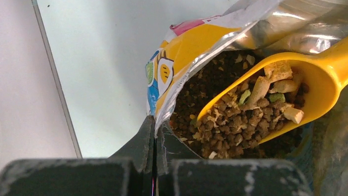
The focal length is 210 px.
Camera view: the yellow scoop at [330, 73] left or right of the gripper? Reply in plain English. To reach the yellow scoop at [330, 73], the hand has to go right.
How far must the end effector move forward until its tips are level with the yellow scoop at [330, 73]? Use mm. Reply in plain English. The axial distance from the jaws to the yellow scoop at [330, 73] is 18 mm.
